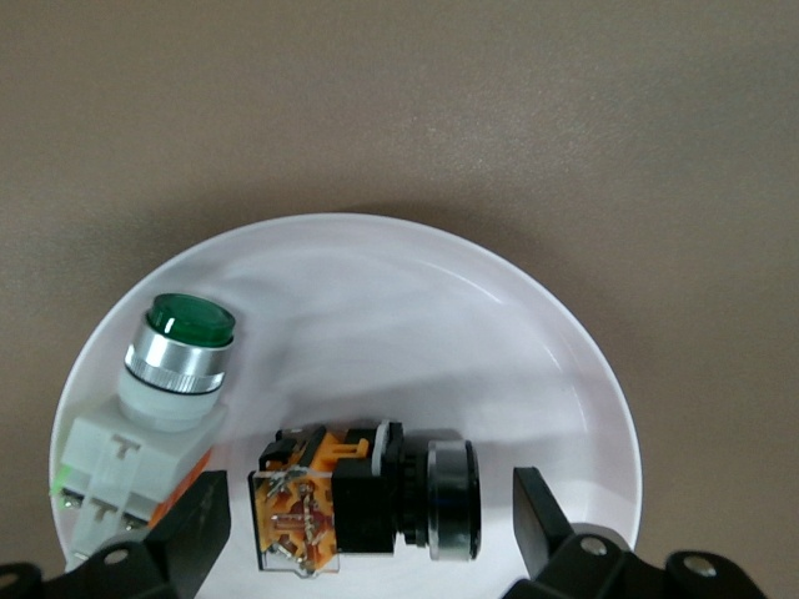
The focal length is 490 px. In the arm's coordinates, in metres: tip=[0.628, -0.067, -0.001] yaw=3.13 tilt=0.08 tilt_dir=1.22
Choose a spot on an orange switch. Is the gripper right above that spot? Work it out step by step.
Orange switch: pixel (361, 498)
Going straight down, the gripper lands at: (370, 477)
Gap right in the image: about 0.000 m
Gap up in the image: about 0.008 m, ignoring height (the point only appears below the landing spot because of the viewpoint)
Image right, in the arm's axes = (cos(yaw), sin(yaw)) = (cos(3.13), sin(3.13)) = (-1.000, 0.012)
Image up, in the arm's axes = (-sin(yaw), cos(yaw)) = (-0.012, -1.000)
Move = gap right * image right + gap up * image up = 0.000 * (-1.000, 0.012) + 0.008 * (-0.012, -1.000) = (0.000, -0.008) m
Goal = tip + move = (0.628, -0.067) + (0.000, -0.008) = (0.628, -0.075) m
Length of the move = sqrt(0.000^2 + (-0.008)^2) = 0.008 m
Lined up (within 0.02 m)? 0.008 < 0.02, so yes
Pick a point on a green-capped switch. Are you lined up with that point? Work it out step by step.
Green-capped switch: pixel (156, 392)
Going straight down, the gripper lands at: (370, 477)
Gap right in the image: about -0.054 m
Gap up in the image: about 0.041 m
Image right, in the arm's axes = (cos(yaw), sin(yaw)) = (cos(3.13), sin(3.13)) = (-1.000, 0.012)
Image up, in the arm's axes = (-sin(yaw), cos(yaw)) = (-0.012, -1.000)
Move = gap right * image right + gap up * image up = -0.054 * (-1.000, 0.012) + 0.041 * (-0.012, -1.000) = (0.054, -0.042) m
Goal = tip + move = (0.628, -0.067) + (0.054, -0.042) = (0.682, -0.109) m
Length of the move = sqrt(0.054^2 + (-0.042)^2) = 0.068 m
Lined up (within 0.02 m)? 0.068 >= 0.02, so no
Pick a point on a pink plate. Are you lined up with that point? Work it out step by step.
Pink plate: pixel (499, 325)
Going straight down, the gripper lands at: (370, 477)
Gap right in the image: about 0.042 m
Gap up in the image: about 0.052 m
Image right, in the arm's axes = (cos(yaw), sin(yaw)) = (cos(3.13), sin(3.13)) = (-1.000, 0.012)
Image up, in the arm's axes = (-sin(yaw), cos(yaw)) = (-0.012, -1.000)
Move = gap right * image right + gap up * image up = 0.042 * (-1.000, 0.012) + 0.052 * (-0.012, -1.000) = (-0.043, -0.051) m
Goal = tip + move = (0.628, -0.067) + (-0.043, -0.051) = (0.585, -0.118) m
Length of the move = sqrt((-0.043)^2 + (-0.051)^2) = 0.067 m
Lined up (within 0.02 m)? 0.067 >= 0.02, so no
